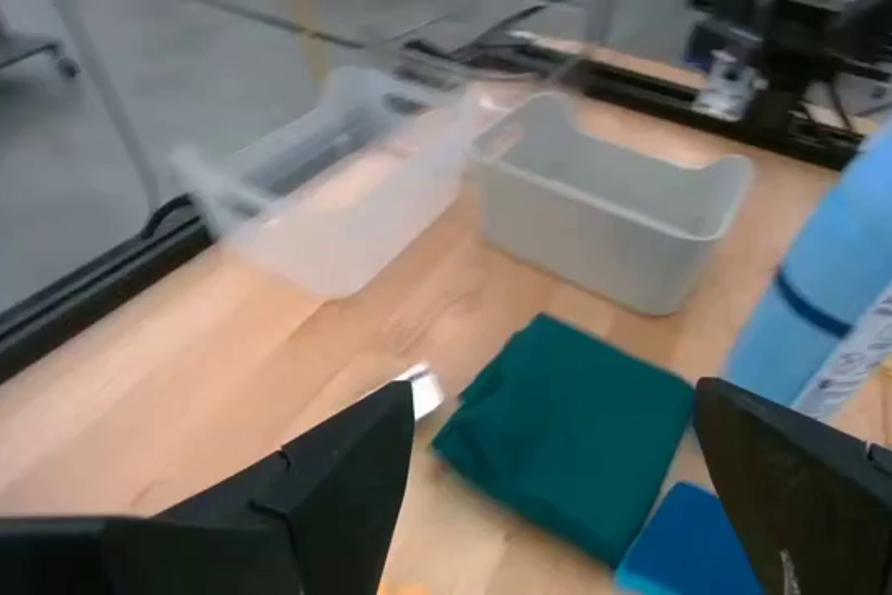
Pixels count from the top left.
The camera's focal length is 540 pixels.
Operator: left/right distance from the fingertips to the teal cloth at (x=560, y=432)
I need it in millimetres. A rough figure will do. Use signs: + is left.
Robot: -23
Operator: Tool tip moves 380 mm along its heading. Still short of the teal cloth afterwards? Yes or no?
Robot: No.
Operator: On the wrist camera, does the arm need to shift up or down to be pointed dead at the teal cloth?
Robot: down
